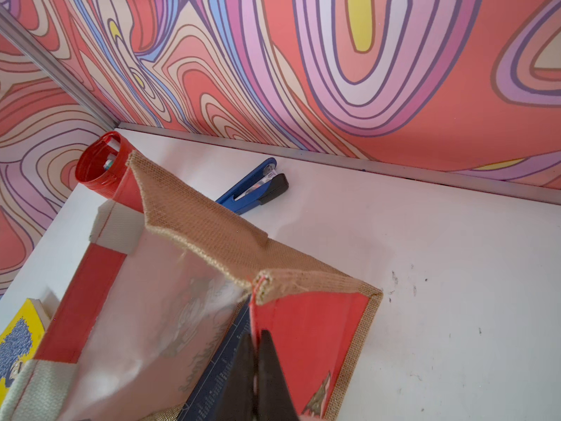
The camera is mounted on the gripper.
Operator: Is the spot at <372, 232> further away from the camera than the spot at <21, 131>?
Robot: No.
Operator: Does the gap between the lens and the spot at <284, 392> exceed 0.1 metres?
Robot: No.
Operator: The spot at <482, 396> is how far from the spot at <438, 325> (m)?
Robot: 0.072 metres.
Operator: 0.19 metres — is the spot at <526, 78> closer than that to the camera?
Robot: No.
Operator: Give me the range from the camera to the spot at <438, 325>. (Unit: m)
Robot: 0.323 metres.
Operator: Estimate the distance that separates the spot at <284, 392> and the spot at <21, 131>. (Unit: m)
Robot: 0.848 metres.
Operator: Please report the distance between the lens and the spot at <482, 396>. (Unit: m)
Robot: 0.289 metres.
Operator: How far from the camera would you say the spot at <461, 72> is (m)?
Robot: 0.297 metres.
